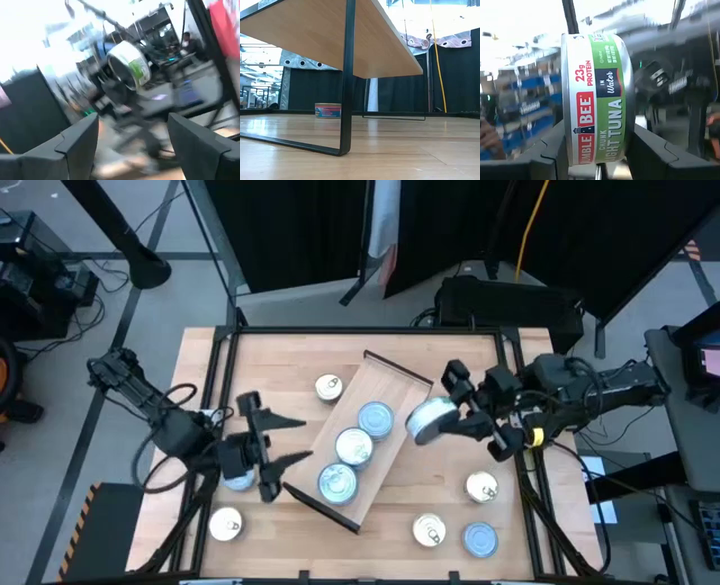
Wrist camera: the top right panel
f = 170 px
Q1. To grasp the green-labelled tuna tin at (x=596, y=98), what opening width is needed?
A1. Around 3.5 centimeters across.

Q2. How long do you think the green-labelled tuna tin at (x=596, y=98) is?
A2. close to 7.0 centimeters

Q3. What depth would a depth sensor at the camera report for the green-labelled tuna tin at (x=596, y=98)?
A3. The camera is 8.0 centimeters from the green-labelled tuna tin at (x=596, y=98).

